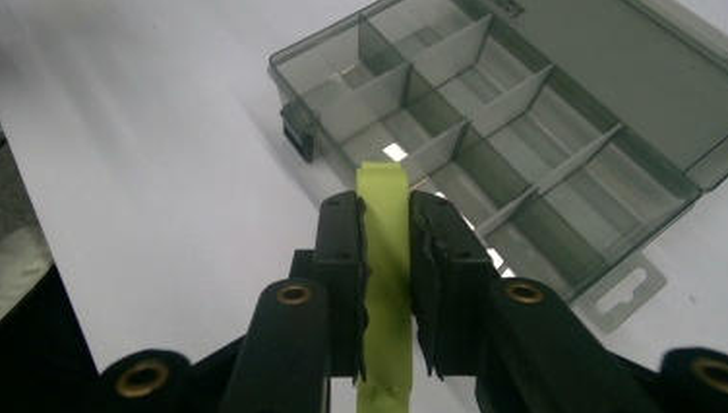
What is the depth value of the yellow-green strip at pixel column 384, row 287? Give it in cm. 8.7 centimeters
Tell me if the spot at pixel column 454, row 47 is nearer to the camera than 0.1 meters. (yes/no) No
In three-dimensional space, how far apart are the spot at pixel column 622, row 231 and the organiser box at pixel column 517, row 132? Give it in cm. 8.1 centimeters
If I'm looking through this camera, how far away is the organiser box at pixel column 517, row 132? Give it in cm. 26.4 centimeters
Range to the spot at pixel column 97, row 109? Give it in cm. 27.0 centimeters
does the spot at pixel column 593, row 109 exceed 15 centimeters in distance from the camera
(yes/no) Yes
